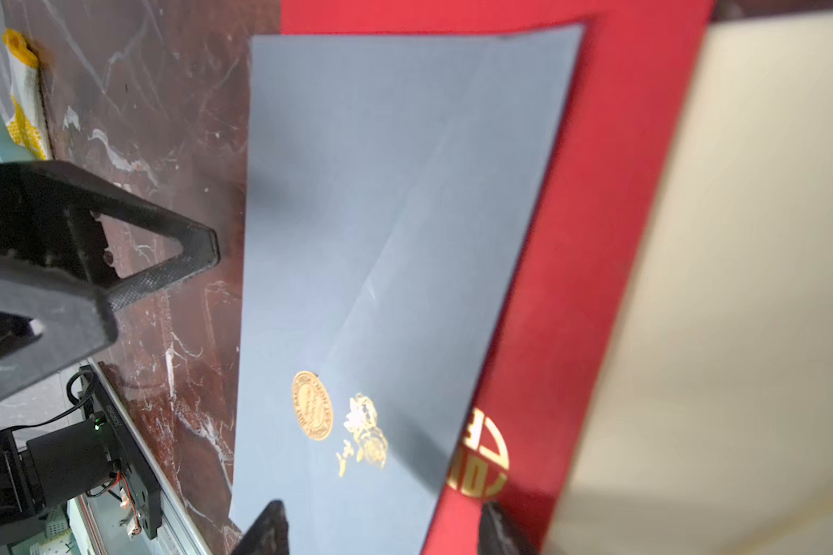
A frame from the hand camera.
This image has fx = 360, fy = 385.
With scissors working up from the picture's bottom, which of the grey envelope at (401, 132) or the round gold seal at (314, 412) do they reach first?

The round gold seal

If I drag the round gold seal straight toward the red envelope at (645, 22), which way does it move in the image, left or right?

Right

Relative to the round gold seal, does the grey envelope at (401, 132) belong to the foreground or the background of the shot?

The foreground

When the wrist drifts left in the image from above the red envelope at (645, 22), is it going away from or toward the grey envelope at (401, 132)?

Toward

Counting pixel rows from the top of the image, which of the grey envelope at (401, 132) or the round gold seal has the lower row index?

The grey envelope

